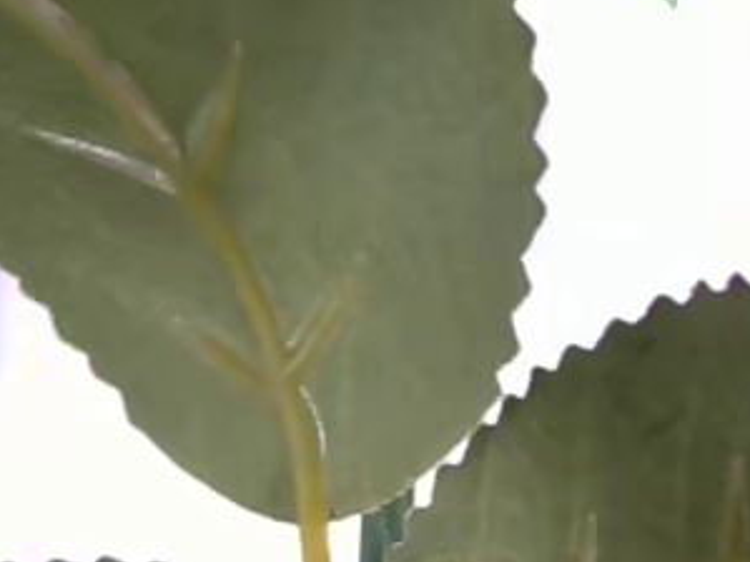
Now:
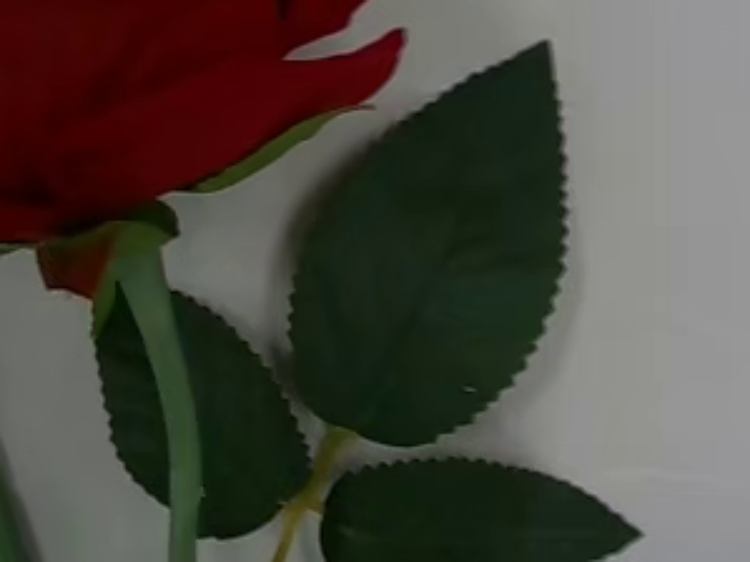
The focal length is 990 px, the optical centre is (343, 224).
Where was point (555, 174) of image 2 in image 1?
out of view
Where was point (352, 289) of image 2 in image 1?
out of view
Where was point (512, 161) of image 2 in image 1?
out of view
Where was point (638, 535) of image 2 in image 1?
out of view
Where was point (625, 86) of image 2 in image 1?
out of view
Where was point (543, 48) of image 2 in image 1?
out of view
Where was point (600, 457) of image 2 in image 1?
out of view
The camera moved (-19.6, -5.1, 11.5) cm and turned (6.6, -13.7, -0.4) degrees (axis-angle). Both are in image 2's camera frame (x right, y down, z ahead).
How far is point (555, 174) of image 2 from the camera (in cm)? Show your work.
In image 1: out of view, so can't triangulate
Depth ~ 17.2 cm
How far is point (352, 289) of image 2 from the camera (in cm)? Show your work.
In image 1: out of view, so can't triangulate
Depth ~ 17.7 cm
